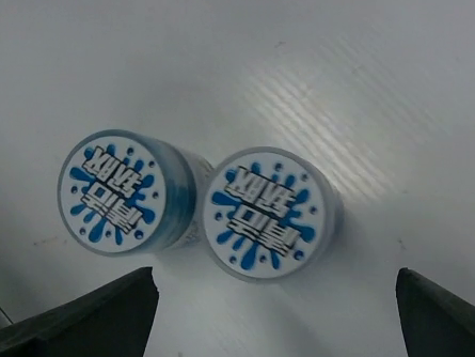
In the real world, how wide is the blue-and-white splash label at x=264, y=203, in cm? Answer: I'd put it at 5.7 cm.
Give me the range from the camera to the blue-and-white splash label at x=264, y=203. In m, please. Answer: 0.193 m, roughly.
